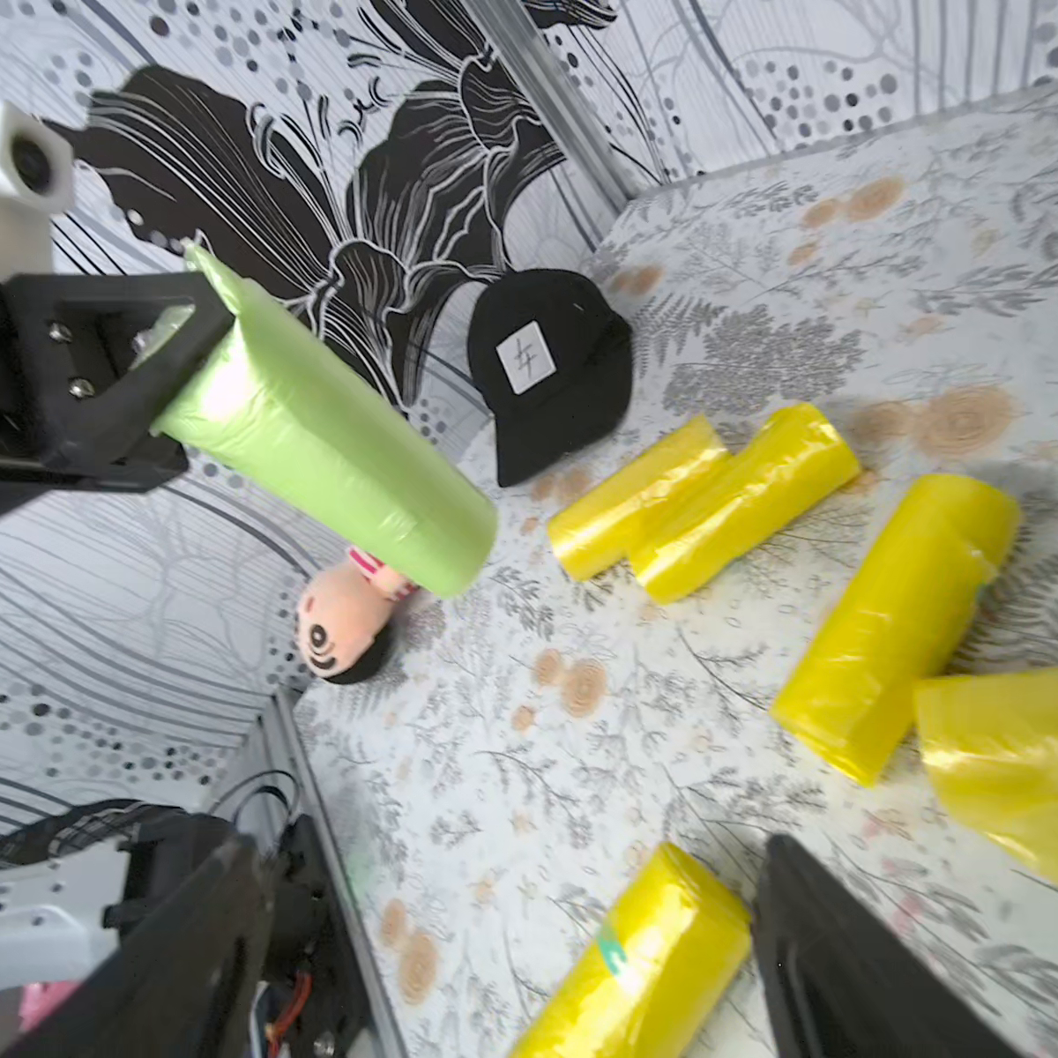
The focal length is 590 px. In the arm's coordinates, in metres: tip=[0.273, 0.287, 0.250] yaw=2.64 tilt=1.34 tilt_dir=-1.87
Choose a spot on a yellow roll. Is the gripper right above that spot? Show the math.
Yellow roll: pixel (891, 633)
Spot straight below the gripper: (927, 1048)
Offset right in the image ≈ 0.055 m (as if seen from straight overhead; perspective puts the point's pixel left of the landing spot)
Offset up in the image ≈ 0.122 m
Image right, in the arm's axes = (cos(yaw), sin(yaw)) = (cos(2.64), sin(2.64)) = (-0.877, 0.481)
Image up, in the arm's axes = (-sin(yaw), cos(yaw)) = (-0.481, -0.877)
Move = offset right × image right + offset up × image up = 0.055 × (-0.877, 0.481) + 0.122 × (-0.481, -0.877) = (-0.107, -0.081) m
Target = tip + move = (0.273, 0.287) + (-0.107, -0.081) = (0.166, 0.206) m
Length of the move = √((-0.107)² + (-0.081)²) = 0.134 m
Lined up (within 0.02 m)? 0.134 ≥ 0.02, so no
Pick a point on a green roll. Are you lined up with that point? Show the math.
Green roll: pixel (274, 409)
Spot straight below the gripper: (927, 1048)
Offset right in the image ≈ -0.083 m
Offset up in the image ≈ 0.156 m
Image right, in the arm's axes = (cos(yaw), sin(yaw)) = (cos(2.64), sin(2.64)) = (-0.877, 0.481)
Image up, in the arm's axes = (-sin(yaw), cos(yaw)) = (-0.481, -0.877)
Move = offset right × image right + offset up × image up = -0.083 × (-0.877, 0.481) + 0.156 × (-0.481, -0.877) = (-0.002, -0.177) m
Target = tip + move = (0.273, 0.287) + (-0.002, -0.177) = (0.271, 0.110) m
Length of the move = √((-0.002)² + (-0.177)²) = 0.177 m
Lined up (within 0.02 m)? 0.177 ≥ 0.02, so no
